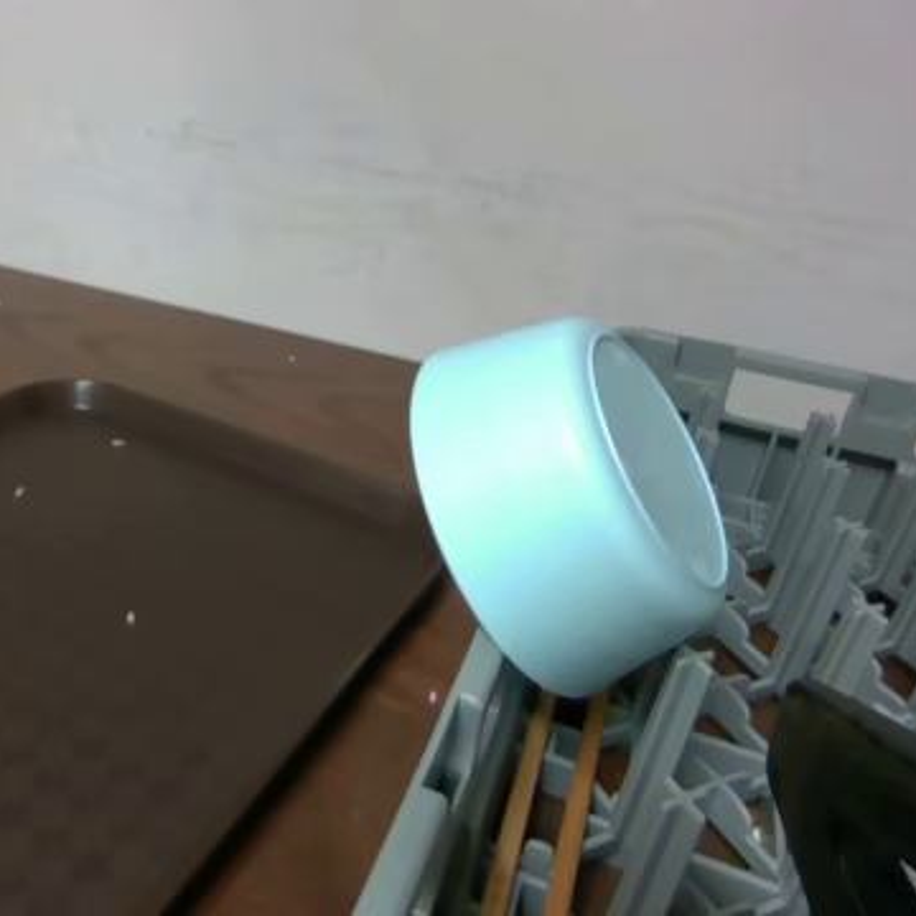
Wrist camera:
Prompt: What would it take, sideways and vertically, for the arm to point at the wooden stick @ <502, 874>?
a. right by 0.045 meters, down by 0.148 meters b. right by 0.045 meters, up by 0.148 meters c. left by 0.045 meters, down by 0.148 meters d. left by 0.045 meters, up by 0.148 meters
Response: a. right by 0.045 meters, down by 0.148 meters

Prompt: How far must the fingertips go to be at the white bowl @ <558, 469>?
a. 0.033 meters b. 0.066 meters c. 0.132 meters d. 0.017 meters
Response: c. 0.132 meters

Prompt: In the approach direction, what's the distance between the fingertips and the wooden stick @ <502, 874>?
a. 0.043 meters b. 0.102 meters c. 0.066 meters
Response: b. 0.102 meters

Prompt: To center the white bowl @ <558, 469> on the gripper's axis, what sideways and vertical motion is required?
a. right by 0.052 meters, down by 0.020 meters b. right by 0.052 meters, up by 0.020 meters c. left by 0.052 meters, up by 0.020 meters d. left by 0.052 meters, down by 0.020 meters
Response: a. right by 0.052 meters, down by 0.020 meters

